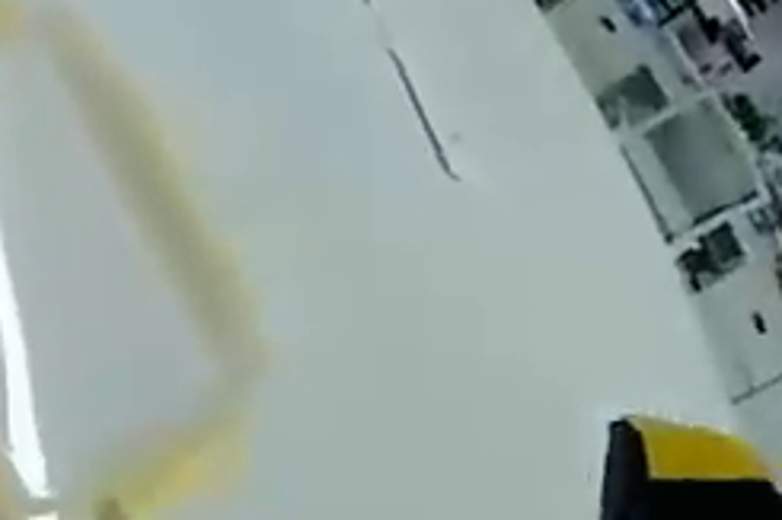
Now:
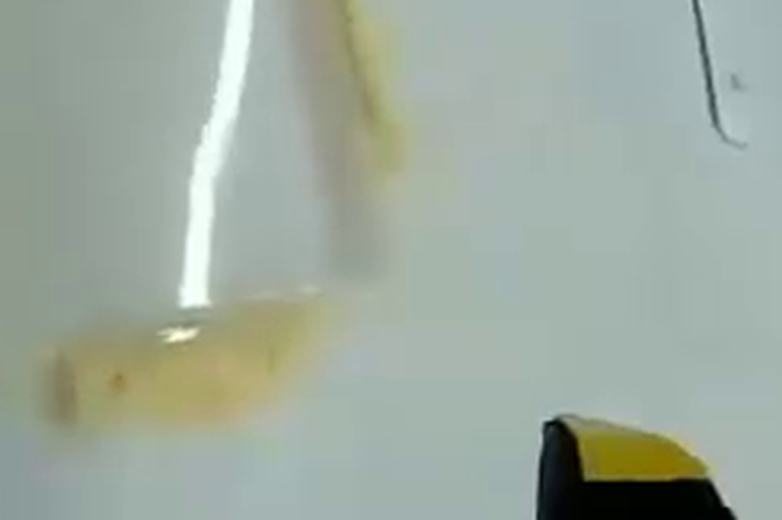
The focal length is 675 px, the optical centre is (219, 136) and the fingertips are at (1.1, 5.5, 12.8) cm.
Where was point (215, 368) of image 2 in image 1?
[181, 481]
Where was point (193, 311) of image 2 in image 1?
[154, 445]
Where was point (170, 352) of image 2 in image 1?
[152, 478]
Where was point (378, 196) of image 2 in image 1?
[242, 325]
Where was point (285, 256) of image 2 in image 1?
[197, 391]
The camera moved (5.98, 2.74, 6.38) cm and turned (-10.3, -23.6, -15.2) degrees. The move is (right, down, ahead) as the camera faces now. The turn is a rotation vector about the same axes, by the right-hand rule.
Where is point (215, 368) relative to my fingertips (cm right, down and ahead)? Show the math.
In image 1: (181, 481)
Lens distortion: too large to triangulate
Depth by eye: about 17.1 cm
Right of the camera: about -0.1 cm
Down from the camera: about 6.2 cm
From the fingertips = (right, down, depth) - fingertips = (-0.1, 6.2, 17.1) - (1.1, 5.5, 12.8) = (-1.2, 0.7, 4.3) cm
Between the fingers? no
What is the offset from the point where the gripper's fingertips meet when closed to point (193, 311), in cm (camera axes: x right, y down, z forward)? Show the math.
In image 1: (154, 445)
Lens distortion: large, but it has little effect on this depth
With the camera's turn undone = (154, 445) rotated by (10.3, 23.6, 15.2) degrees = (370, 323)
Shift in x = 370 - 193 = 177 px
Pixels from centre = 370 - 219 = 151 px
Depth = (focal length * move right - pixels from centre * move ahead) / shift = (675 * 5.98 - 151 * 6.38) / 177 = (4036.5 - 963.38) / 177 = 3073.12 / 177 = 17.4 cm
Right of the camera = (x - centre x) * depth / focal length = (193 - 219) * 17.4 / 675 = -0.7 cm
Down from the camera = (y - centre y) * depth / focal length = (311 - 136) * 17.4 / 675 = 4.5 cm
From the fingertips = (right, down, depth) - fingertips = (-0.7, 4.5, 17.4) - (1.1, 5.5, 12.8) = (-1.8, -1.0, 4.6) cm
Between the fingers? no
